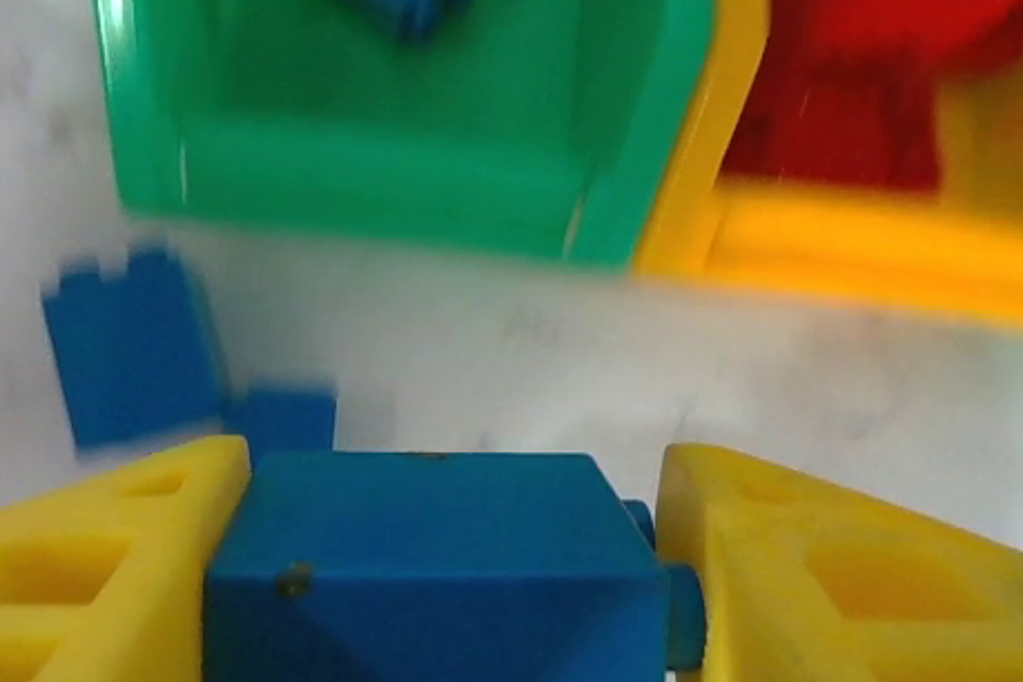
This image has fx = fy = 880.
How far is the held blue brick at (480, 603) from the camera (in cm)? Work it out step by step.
Physical size ≈ 3.8 cm
Edge pixels: (206, 603), (665, 603)
Size in pixels = 665 - 206 = 459 px
Distance = focal length * physical size / size in pixels = 880 * 3.8 / 459 = 7.3 cm
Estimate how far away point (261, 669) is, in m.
0.07
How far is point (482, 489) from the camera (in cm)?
8.9
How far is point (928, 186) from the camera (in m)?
0.23
